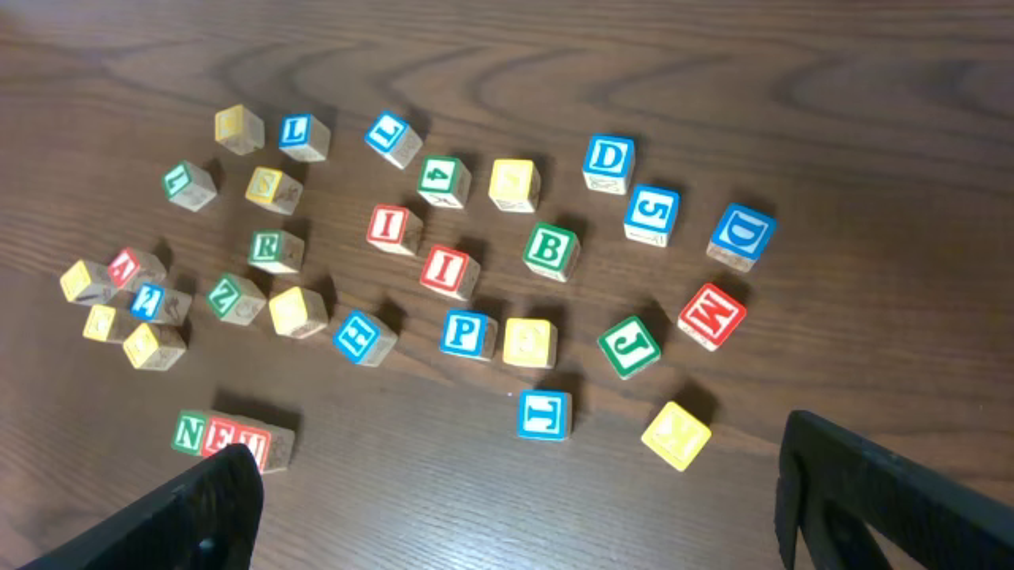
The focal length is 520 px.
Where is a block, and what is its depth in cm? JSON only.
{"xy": [745, 230], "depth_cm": 32.1}
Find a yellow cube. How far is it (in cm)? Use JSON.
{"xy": [677, 436], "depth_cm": 30.6}
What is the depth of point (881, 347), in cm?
31.3
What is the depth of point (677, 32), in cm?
40.1
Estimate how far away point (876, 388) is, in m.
0.309
